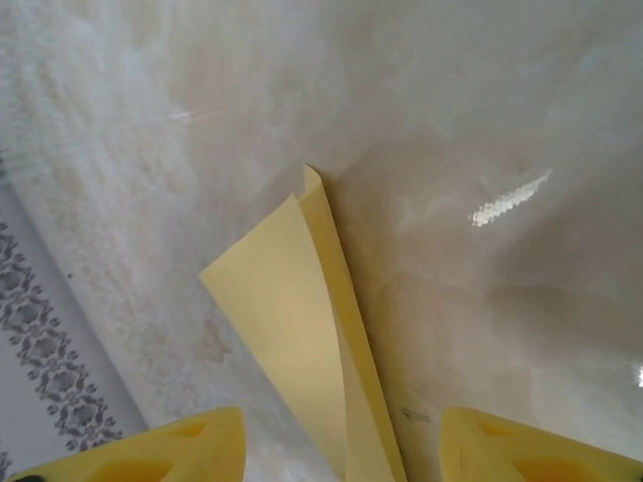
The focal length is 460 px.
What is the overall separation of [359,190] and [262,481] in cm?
27.9

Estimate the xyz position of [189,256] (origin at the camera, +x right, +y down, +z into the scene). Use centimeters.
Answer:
(-7.2, 0.9, 25.4)

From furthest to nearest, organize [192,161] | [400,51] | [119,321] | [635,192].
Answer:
[119,321], [192,161], [400,51], [635,192]

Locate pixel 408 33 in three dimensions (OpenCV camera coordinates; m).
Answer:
(0.019, -0.045, 0.099)

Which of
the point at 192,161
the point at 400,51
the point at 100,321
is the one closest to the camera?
the point at 400,51

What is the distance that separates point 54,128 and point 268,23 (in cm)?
31.2

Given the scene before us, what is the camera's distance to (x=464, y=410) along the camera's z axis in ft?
0.278

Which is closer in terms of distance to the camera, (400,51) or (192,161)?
(400,51)

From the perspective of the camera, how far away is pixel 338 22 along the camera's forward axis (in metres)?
0.113

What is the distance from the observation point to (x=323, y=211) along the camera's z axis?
0.140 meters

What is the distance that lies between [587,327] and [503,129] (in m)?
0.045

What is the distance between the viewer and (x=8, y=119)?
515 mm

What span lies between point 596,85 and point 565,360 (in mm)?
59

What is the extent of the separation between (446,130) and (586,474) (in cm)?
7.0

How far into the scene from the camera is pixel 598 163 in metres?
0.079

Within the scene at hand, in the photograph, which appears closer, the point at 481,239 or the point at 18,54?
the point at 481,239

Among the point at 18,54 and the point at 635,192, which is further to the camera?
the point at 18,54

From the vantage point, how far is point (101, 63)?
24.0 centimetres

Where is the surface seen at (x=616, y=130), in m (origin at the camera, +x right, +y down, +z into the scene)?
(0.050, -0.019, 0.075)

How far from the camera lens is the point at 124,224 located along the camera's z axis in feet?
1.073

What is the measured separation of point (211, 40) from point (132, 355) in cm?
46.1

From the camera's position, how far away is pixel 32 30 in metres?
0.312

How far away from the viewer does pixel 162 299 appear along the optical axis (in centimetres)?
33.1
